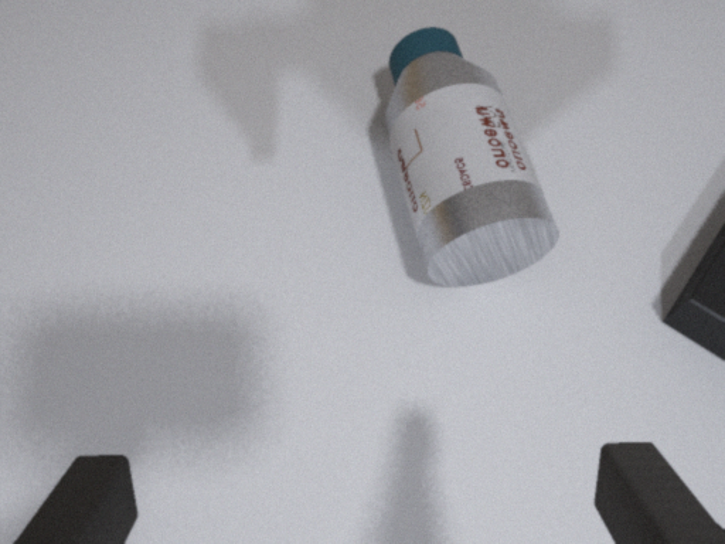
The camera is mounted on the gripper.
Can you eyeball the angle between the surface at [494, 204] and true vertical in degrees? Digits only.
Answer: 86
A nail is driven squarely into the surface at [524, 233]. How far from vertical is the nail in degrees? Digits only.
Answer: 90
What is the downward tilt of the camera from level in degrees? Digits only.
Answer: 63
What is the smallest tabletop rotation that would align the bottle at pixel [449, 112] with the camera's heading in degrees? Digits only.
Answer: 9
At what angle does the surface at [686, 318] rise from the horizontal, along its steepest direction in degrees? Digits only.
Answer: 90
